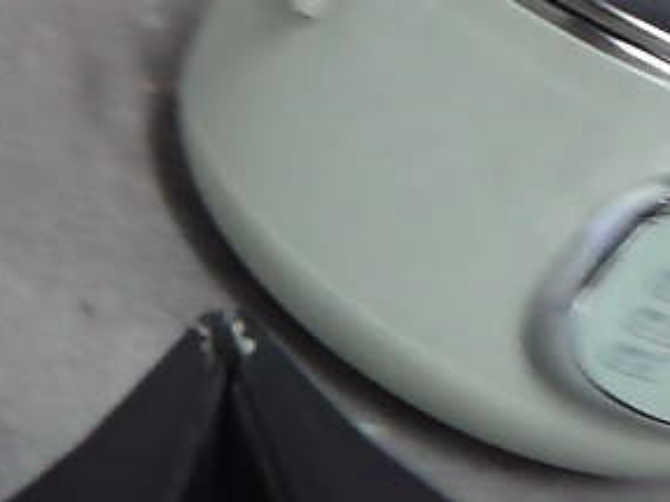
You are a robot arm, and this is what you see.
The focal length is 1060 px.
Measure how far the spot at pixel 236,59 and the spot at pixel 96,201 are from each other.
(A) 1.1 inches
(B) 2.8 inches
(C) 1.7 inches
B

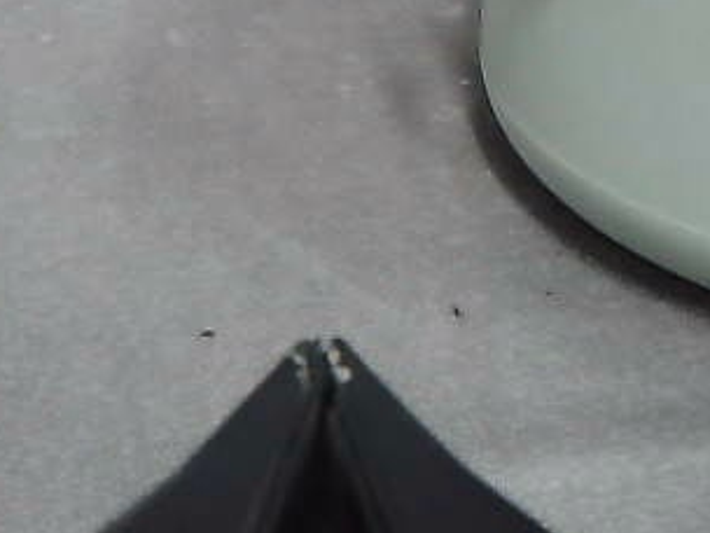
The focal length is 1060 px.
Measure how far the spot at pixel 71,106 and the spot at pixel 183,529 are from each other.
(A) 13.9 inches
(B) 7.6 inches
A

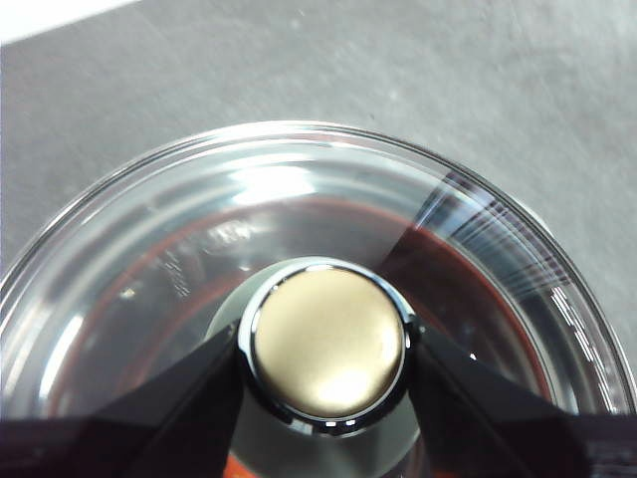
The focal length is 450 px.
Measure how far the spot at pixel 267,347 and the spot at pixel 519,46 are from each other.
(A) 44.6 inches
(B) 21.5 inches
B

